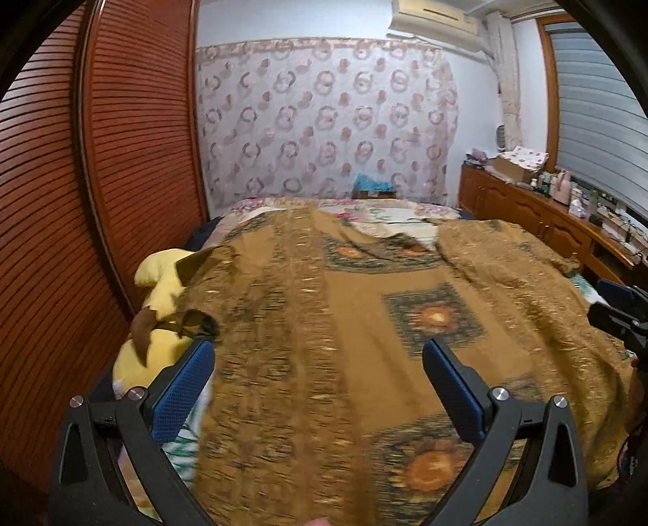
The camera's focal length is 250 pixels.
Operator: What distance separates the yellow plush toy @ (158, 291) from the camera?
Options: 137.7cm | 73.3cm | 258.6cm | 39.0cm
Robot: 39.0cm
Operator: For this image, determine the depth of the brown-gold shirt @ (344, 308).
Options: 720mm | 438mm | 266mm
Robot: 266mm
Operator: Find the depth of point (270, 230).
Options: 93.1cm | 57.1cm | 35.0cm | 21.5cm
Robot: 35.0cm
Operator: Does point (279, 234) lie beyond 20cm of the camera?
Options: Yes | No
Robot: Yes
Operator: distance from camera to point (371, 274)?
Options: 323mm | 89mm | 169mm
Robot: 323mm
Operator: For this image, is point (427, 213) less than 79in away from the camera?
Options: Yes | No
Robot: Yes
